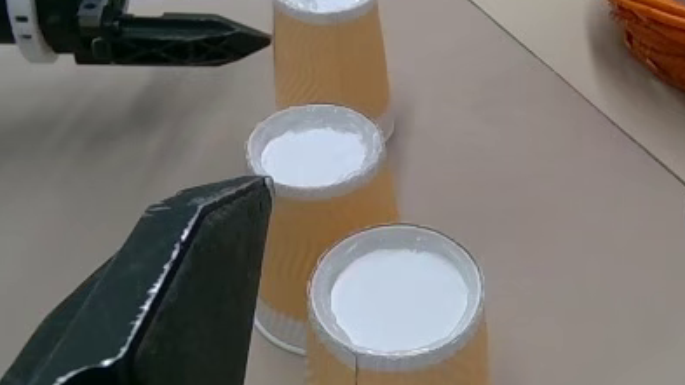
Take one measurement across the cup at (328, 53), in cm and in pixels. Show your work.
True size ≈ 5.7 cm
Edges: (274, 53), (384, 53)
Size in pixels = 384 − 274 = 110 px
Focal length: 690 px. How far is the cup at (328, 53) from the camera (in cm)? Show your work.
Depth = focal length × true size / size in pixels = 690 × 5.7 / 110 = 35.8 cm
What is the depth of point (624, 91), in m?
0.443
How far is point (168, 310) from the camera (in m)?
0.064
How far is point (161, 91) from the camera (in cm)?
42.3
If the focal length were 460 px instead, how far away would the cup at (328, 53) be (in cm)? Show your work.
Depth = focal length × true size / size in pixels = 460 × 5.7 / 110 = 23.8 cm
